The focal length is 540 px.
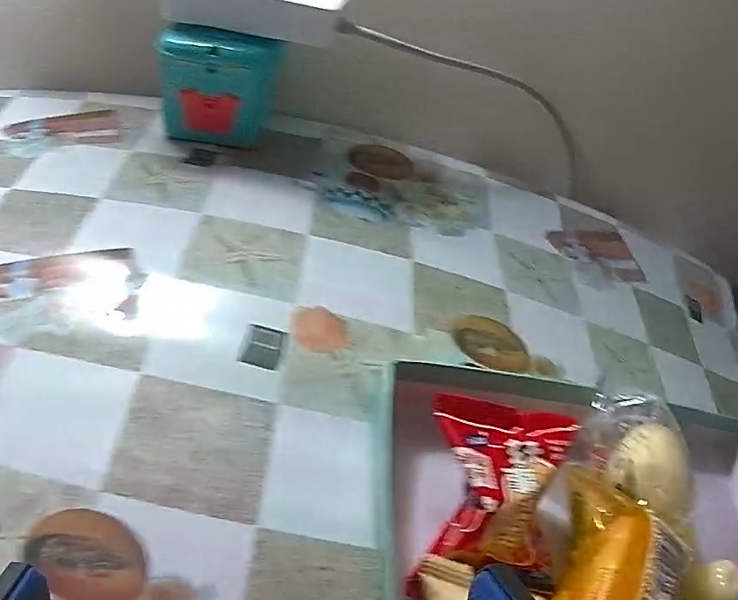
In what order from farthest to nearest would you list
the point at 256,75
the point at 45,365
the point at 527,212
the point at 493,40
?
the point at 527,212 → the point at 493,40 → the point at 256,75 → the point at 45,365

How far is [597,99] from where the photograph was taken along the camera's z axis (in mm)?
409

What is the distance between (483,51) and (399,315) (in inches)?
9.37

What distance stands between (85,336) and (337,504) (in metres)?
0.144

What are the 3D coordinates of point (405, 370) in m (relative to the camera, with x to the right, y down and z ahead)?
(0.016, 0.031, 0.240)

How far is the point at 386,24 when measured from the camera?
37.5cm

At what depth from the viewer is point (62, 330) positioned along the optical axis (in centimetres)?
23.1

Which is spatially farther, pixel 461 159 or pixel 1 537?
pixel 461 159

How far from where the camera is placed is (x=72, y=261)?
0.865 ft

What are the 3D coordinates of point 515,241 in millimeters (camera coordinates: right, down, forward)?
(111, -48, 397)

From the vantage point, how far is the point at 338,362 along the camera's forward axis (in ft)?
0.876

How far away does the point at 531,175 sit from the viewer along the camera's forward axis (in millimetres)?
463

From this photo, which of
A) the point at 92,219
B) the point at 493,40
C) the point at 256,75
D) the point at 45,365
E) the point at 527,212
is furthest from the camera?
the point at 527,212

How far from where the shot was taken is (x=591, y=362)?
33.4 cm

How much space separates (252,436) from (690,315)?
40.3 cm

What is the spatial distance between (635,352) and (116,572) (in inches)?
14.06

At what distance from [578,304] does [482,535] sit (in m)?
0.231

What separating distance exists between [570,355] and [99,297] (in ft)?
0.925

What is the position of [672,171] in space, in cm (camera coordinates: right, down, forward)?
(29.2, -13.6, 44.6)

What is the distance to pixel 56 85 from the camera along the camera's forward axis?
1.276 ft

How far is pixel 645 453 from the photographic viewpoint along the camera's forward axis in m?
0.218

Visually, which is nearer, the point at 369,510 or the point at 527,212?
the point at 369,510

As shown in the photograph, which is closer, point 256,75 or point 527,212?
point 256,75
